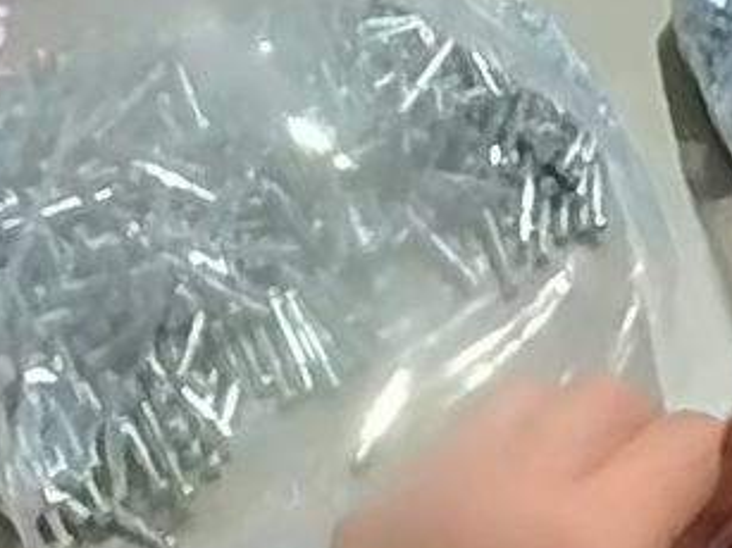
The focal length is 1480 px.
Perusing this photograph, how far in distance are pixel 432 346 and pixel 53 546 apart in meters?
0.116

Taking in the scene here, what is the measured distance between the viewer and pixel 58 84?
1.508ft

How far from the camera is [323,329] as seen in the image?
441 millimetres

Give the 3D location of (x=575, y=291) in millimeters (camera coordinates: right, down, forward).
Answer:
(63, 6, 444)

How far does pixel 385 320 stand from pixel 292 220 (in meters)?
0.043

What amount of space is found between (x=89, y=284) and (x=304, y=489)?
0.080 meters

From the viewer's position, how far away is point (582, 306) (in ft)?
1.446

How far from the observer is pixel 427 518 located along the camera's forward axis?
311 millimetres

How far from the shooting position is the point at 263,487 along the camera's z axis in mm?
413

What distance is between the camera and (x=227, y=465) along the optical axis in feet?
1.372

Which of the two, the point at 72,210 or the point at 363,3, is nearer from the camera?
the point at 72,210

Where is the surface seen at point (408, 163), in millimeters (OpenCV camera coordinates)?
(14, -35, 464)

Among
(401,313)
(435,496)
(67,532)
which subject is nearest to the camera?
(435,496)

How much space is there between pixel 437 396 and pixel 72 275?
0.346ft

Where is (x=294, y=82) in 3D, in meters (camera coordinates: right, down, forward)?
(-0.022, -0.060, 0.467)

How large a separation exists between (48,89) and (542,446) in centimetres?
21.5

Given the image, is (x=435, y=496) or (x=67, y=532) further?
(x=67, y=532)

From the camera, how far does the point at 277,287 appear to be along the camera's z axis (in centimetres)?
44.8

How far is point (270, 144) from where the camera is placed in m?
0.459

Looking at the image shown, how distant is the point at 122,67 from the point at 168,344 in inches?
3.66

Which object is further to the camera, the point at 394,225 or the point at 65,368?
the point at 394,225

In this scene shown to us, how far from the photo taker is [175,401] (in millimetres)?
419

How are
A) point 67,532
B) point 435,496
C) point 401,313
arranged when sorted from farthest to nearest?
1. point 401,313
2. point 67,532
3. point 435,496
